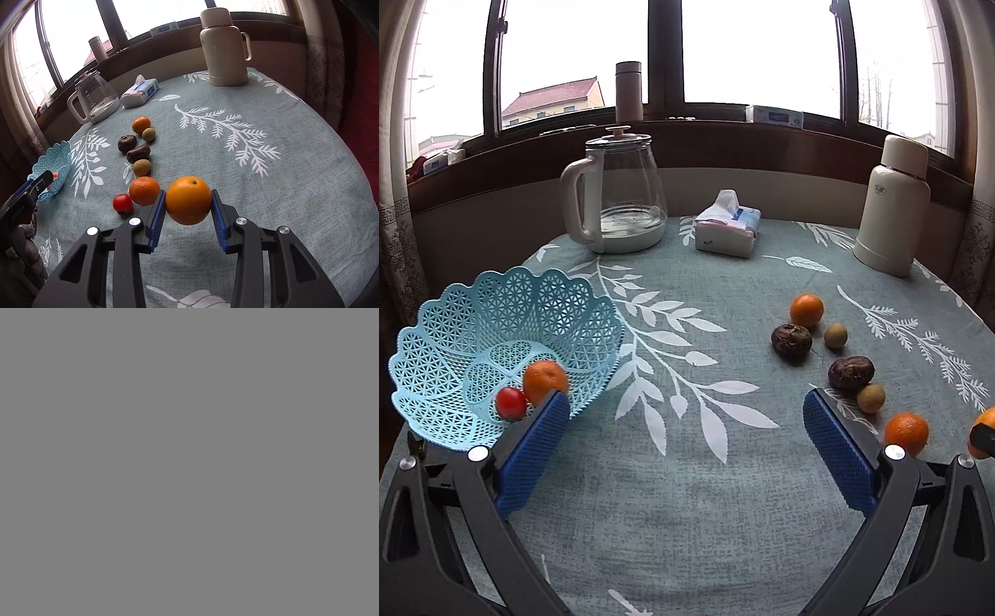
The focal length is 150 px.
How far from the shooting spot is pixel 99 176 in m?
0.25

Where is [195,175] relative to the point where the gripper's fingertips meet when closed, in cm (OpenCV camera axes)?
(0.9, -1.1, 6.6)

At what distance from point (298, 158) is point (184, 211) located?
0.563ft

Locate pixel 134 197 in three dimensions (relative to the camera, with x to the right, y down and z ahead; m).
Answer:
(-0.065, 0.049, 0.163)

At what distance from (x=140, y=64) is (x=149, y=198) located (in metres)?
0.65

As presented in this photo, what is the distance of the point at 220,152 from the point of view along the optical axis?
0.21 metres

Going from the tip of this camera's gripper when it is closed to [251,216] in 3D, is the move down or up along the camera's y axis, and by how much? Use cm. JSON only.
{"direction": "down", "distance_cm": 2.7}

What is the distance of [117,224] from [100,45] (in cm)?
79.2

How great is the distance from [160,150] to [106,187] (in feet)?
0.39

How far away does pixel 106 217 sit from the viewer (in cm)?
17.7

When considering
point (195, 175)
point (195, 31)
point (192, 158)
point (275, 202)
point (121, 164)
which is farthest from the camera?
point (195, 31)

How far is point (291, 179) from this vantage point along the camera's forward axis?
14.6 cm

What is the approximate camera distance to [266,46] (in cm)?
49.3

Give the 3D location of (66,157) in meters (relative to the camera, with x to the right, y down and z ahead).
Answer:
(-0.368, 0.001, 0.327)

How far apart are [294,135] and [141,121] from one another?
0.965ft

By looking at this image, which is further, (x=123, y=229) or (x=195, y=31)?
(x=195, y=31)

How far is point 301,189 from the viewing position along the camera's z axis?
0.13 meters

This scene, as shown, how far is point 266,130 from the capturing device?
0.21 meters

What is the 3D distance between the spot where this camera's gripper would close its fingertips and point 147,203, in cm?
6.5

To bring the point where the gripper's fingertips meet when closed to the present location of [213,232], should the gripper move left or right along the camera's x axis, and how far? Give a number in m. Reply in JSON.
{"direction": "right", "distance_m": 0.025}

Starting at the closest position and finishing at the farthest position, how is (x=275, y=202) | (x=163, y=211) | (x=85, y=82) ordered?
(x=163, y=211) → (x=275, y=202) → (x=85, y=82)

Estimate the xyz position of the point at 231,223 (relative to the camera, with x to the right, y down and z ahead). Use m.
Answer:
(0.026, 0.039, 0.077)

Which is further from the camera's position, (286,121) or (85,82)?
(85,82)

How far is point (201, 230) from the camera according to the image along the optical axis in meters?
0.14

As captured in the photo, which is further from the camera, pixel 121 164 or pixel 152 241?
pixel 121 164

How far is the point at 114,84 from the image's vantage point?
610 millimetres

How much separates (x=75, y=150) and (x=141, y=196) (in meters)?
0.38
